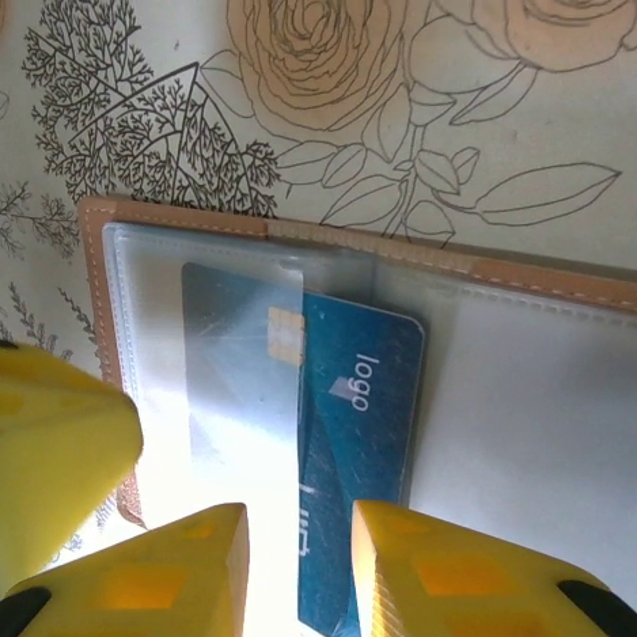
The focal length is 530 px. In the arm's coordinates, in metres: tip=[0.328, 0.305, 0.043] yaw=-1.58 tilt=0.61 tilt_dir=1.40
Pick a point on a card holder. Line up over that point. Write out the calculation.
Card holder: at (569, 435)
Spot straight below the gripper: (358, 468)
Offset right in the picture ≈ 0.036 m
Offset up in the picture ≈ 0.017 m
Picture right, in the arm's axes = (cos(yaw), sin(yaw)) = (cos(-1.58), sin(-1.58)) = (-0.009, -1.000)
Picture up, in the arm's axes = (-sin(yaw), cos(yaw)) = (1.000, -0.009)
Move = offset right × picture right + offset up × picture up = 0.036 × (-0.009, -1.000) + 0.017 × (1.000, -0.009) = (0.017, -0.036) m
Target = tip + move = (0.328, 0.305) + (0.017, -0.036) = (0.345, 0.269) m
Length of the move = √(0.017² + (-0.036)²) = 0.040 m
Lined up already (within 0.02 m)? 0.040 ≥ 0.02, so no
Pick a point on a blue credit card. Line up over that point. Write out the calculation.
Blue credit card: at (361, 353)
Spot straight below the gripper: (358, 468)
Offset right in the picture ≈ -0.001 m
Offset up in the picture ≈ 0.025 m
Picture right, in the arm's axes = (cos(yaw), sin(yaw)) = (cos(-1.58), sin(-1.58)) = (-0.009, -1.000)
Picture up, in the arm's axes = (-sin(yaw), cos(yaw)) = (1.000, -0.009)
Move = offset right × picture right + offset up × picture up = -0.001 × (-0.009, -1.000) + 0.025 × (1.000, -0.009) = (0.025, 0.001) m
Target = tip + move = (0.328, 0.305) + (0.025, 0.001) = (0.353, 0.306) m
Length of the move = √(0.025² + 0.001²) = 0.025 m
Lined up already (within 0.02 m)? 0.025 ≥ 0.02, so no
